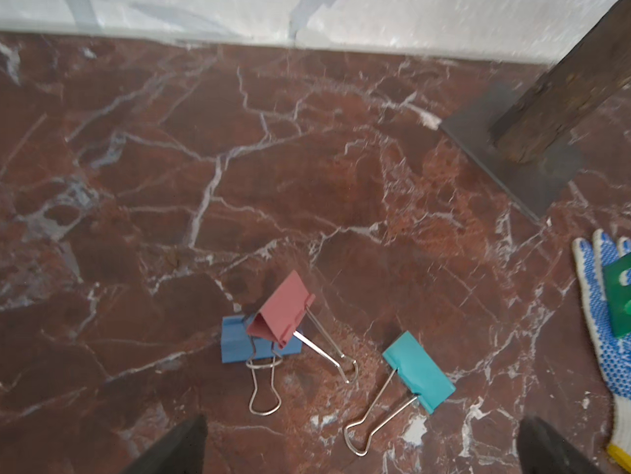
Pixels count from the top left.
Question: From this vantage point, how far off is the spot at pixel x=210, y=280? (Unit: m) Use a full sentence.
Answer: Along the camera's viewing axis, the spot at pixel x=210, y=280 is 0.247 m out.

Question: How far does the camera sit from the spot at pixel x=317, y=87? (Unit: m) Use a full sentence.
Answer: The spot at pixel x=317, y=87 has a depth from the camera of 0.353 m.

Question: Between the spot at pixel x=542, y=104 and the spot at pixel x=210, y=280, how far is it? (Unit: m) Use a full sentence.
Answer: Measured point to point, the spot at pixel x=210, y=280 and the spot at pixel x=542, y=104 are 0.336 m apart.

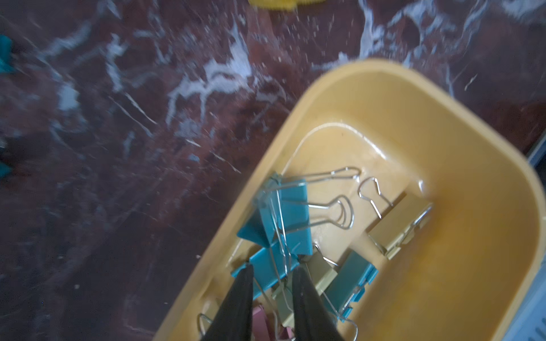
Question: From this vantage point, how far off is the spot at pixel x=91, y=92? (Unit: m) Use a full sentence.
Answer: Along the camera's viewing axis, the spot at pixel x=91, y=92 is 0.154 m out.

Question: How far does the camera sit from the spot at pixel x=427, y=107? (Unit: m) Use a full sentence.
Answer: The spot at pixel x=427, y=107 has a depth from the camera of 0.112 m.

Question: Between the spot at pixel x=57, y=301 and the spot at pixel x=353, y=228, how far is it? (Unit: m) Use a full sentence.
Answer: Measured point to point, the spot at pixel x=353, y=228 and the spot at pixel x=57, y=301 are 0.250 m apart.

